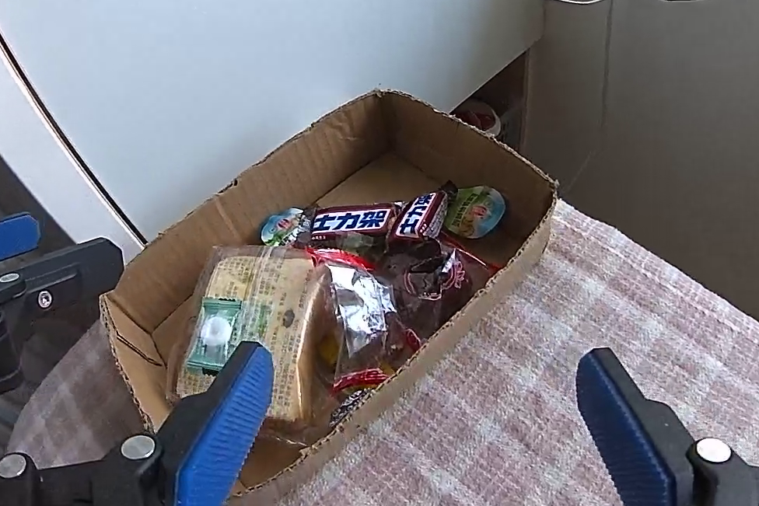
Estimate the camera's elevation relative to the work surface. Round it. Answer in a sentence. The camera is at 27 cm.
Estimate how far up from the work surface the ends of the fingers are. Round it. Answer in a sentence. I'd estimate 15 cm.
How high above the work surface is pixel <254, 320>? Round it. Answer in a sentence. Its height is 5 cm.
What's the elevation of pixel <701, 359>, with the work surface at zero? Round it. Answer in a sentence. Its height is 0 cm.
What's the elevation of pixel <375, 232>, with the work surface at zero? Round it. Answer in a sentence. It's 3 cm up.
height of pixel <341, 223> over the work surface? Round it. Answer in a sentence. It's 3 cm up.
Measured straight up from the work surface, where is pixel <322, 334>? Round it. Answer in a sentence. It's 4 cm up.
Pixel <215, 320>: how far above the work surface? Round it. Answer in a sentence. It's 5 cm up.
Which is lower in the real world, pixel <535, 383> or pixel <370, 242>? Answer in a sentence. It's pixel <535, 383>.
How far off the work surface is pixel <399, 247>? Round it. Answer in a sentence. It's 4 cm up.
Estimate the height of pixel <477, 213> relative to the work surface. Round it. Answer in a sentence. Its height is 3 cm.
